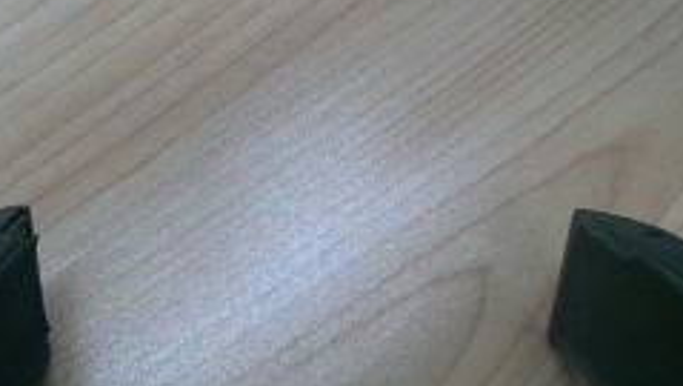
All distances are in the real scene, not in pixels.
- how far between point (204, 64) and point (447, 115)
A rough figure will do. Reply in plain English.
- The actual distance between point (204, 64) and point (447, 115) is close to 5 cm.
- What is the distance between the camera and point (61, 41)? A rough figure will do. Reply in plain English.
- The camera is separated from point (61, 41) by 13 cm.
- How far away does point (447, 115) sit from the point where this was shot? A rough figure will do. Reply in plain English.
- From where the picture was taken, point (447, 115) is about 13 cm away.
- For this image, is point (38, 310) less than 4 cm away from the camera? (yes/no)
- No
